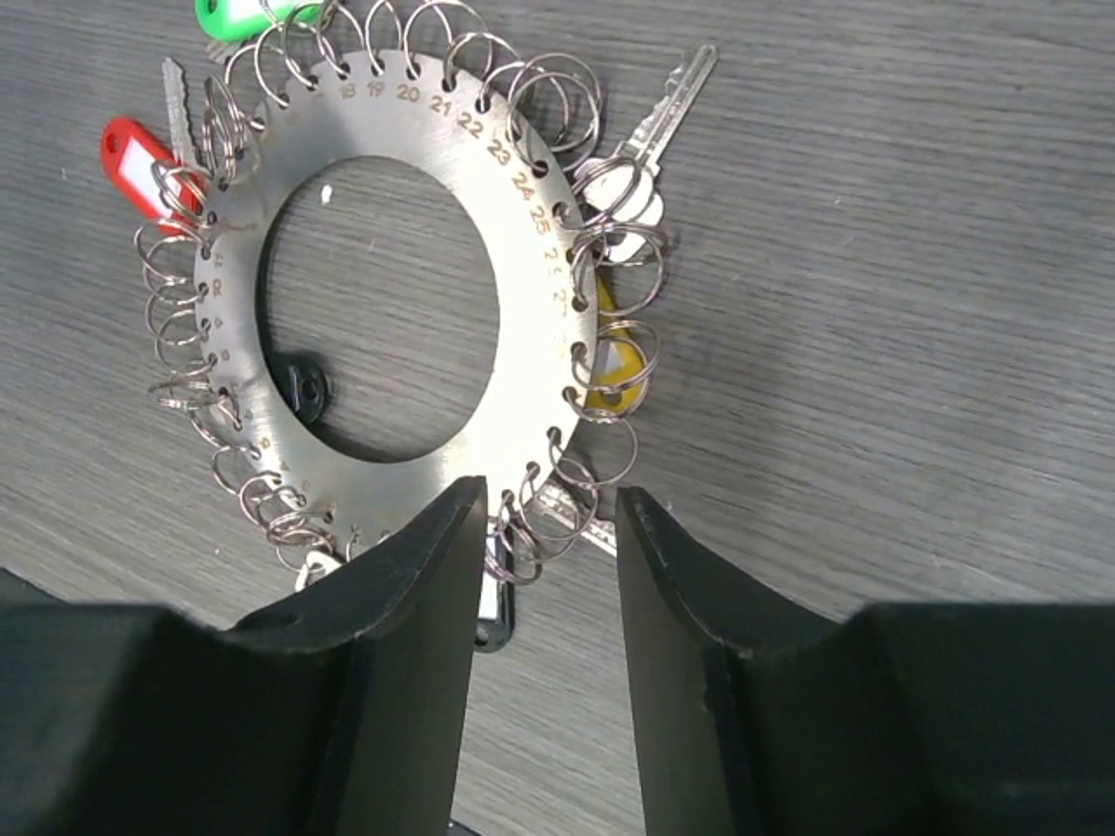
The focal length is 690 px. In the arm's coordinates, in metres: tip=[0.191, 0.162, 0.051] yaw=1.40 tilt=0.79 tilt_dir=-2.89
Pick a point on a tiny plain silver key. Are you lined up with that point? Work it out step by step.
Tiny plain silver key: at (645, 148)
Where the gripper would land if it went straight down: (602, 463)
Error right in the image ≈ 0.011 m
Error up in the image ≈ 0.079 m
Image right, in the arm's axes = (cos(yaw), sin(yaw)) = (cos(1.40), sin(1.40)) = (0.170, 0.985)
Image up, in the arm's axes = (-sin(yaw), cos(yaw)) = (-0.985, 0.170)
Move = error right × image right + error up × image up = 0.011 × (0.170, 0.985) + 0.079 × (-0.985, 0.170) = (-0.076, 0.024) m
Target = tip + move = (0.191, 0.162) + (-0.076, 0.024) = (0.115, 0.186) m
Distance to move = √((-0.076)² + 0.024²) = 0.080 m
Lined up (within 0.02 m)? 0.080 ≥ 0.02, so no
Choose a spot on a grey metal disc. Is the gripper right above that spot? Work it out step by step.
Grey metal disc: at (396, 117)
Where the gripper would land if it went straight down: (602, 463)
Error right in the image ≈ -0.057 m
Error up in the image ≈ 0.092 m
Image right, in the arm's axes = (cos(yaw), sin(yaw)) = (cos(1.40), sin(1.40)) = (0.170, 0.985)
Image up, in the arm's axes = (-sin(yaw), cos(yaw)) = (-0.985, 0.170)
Move = error right × image right + error up × image up = -0.057 × (0.170, 0.985) + 0.092 × (-0.985, 0.170) = (-0.100, -0.041) m
Target = tip + move = (0.191, 0.162) + (-0.100, -0.041) = (0.091, 0.121) m
Distance to move = √((-0.100)² + (-0.041)²) = 0.108 m
Lined up (within 0.02 m)? 0.108 ≥ 0.02, so no
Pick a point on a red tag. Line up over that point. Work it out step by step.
Red tag: at (129, 148)
Where the gripper would land if it went straight down: (602, 463)
Error right in the image ≈ -0.160 m
Error up in the image ≈ 0.091 m
Image right, in the arm's axes = (cos(yaw), sin(yaw)) = (cos(1.40), sin(1.40)) = (0.170, 0.985)
Image up, in the arm's axes = (-sin(yaw), cos(yaw)) = (-0.985, 0.170)
Move = error right × image right + error up × image up = -0.160 × (0.170, 0.985) + 0.091 × (-0.985, 0.170) = (-0.117, -0.142) m
Target = tip + move = (0.191, 0.162) + (-0.117, -0.142) = (0.074, 0.020) m
Distance to move = √((-0.117)² + (-0.142)²) = 0.184 m
Lined up before the move (within 0.02 m)? 0.184 ≥ 0.02, so no
